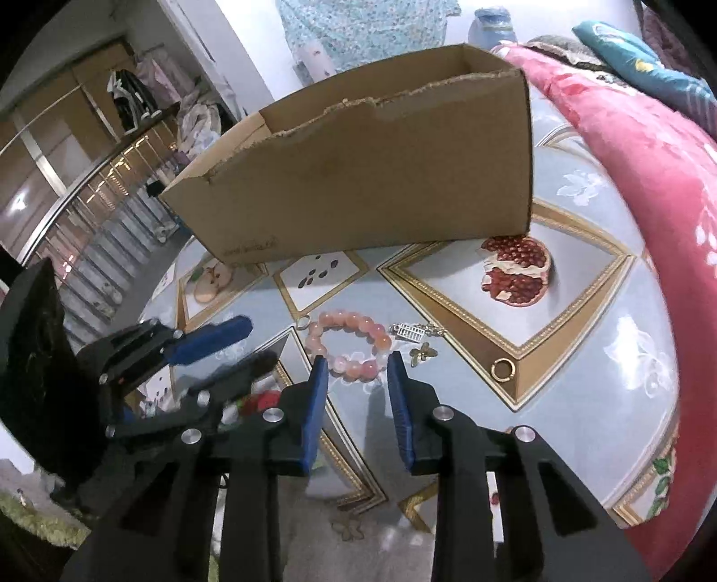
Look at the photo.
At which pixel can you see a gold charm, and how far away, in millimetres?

column 424, row 353, 149 mm

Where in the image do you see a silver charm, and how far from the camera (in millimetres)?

column 410, row 332, 159 mm

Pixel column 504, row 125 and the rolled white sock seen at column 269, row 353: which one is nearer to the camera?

I'd need a view that shows the rolled white sock, and this one doesn't.

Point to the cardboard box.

column 359, row 179

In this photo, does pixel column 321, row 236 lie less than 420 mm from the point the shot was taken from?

yes

